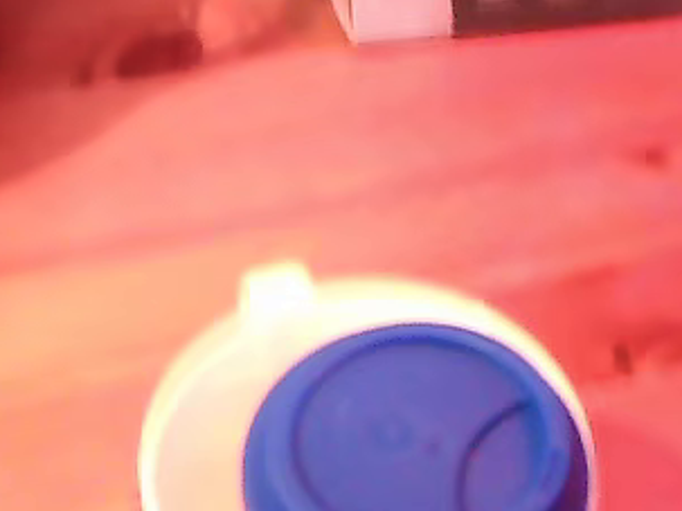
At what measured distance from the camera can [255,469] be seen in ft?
0.340

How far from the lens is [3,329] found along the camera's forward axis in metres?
0.310

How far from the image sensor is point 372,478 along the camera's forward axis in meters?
0.100

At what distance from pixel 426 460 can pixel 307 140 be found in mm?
281

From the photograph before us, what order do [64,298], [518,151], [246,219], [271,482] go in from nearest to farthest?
[271,482] < [64,298] < [246,219] < [518,151]

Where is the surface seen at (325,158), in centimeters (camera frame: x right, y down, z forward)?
(-0.6, -3.4, 36.7)

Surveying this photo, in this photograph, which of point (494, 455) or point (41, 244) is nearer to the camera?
point (494, 455)

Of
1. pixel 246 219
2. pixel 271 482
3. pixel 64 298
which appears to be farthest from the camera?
pixel 246 219

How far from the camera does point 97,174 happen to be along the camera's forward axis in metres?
0.360

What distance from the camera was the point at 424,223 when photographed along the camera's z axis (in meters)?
0.343

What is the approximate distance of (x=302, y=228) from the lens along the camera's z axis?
1.121 feet

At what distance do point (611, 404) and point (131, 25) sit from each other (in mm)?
252

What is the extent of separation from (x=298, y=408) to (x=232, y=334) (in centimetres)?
9.8

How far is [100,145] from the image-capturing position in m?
0.372

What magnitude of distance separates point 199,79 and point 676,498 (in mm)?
237

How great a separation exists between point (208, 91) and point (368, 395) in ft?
0.991

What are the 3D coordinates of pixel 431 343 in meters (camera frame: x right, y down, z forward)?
(0.010, 0.010, 0.113)

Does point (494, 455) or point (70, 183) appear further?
point (70, 183)

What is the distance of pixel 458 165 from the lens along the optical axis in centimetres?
36.5

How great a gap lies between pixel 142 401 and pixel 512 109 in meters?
0.184

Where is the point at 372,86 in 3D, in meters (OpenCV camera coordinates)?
(0.012, -0.064, 0.397)

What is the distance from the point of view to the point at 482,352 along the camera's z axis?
0.112m
